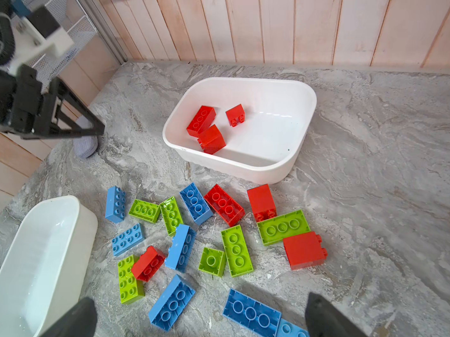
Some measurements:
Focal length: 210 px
What horizontal direction, left or right, takes the square red brick at [305, 250] to the green brick at [129, 280] in this picture? -> left
Is the green brick at [129, 280] to the left or right of the oblong red brick at [224, 205] in the image? -> left
Quick one: in the image, is the square red brick at [305, 250] right of the blue brick at [195, 203] or left of it? -> right
In the displayed image, does the green brick at [129, 280] lie down or up relative to the oblong red brick at [224, 205]? -> down
